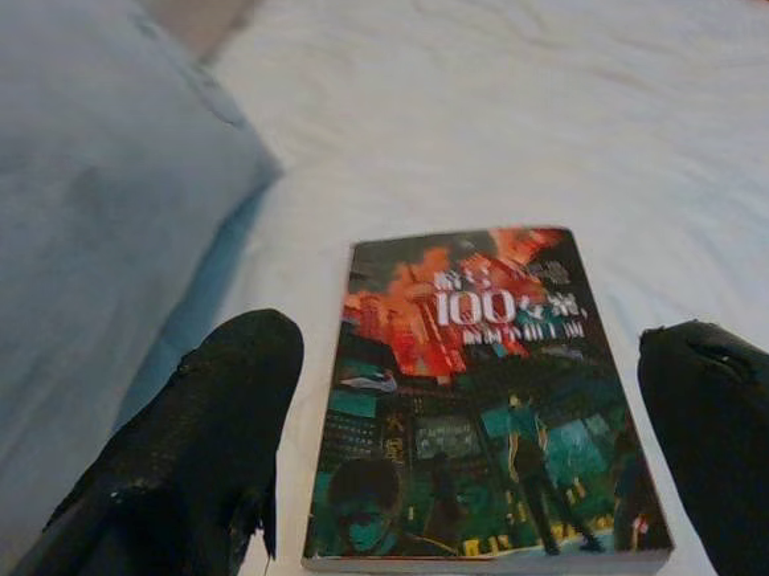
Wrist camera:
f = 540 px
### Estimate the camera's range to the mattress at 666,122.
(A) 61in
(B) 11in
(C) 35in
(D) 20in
D

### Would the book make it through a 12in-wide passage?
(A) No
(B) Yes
B

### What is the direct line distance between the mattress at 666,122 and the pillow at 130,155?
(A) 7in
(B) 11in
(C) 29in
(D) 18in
D

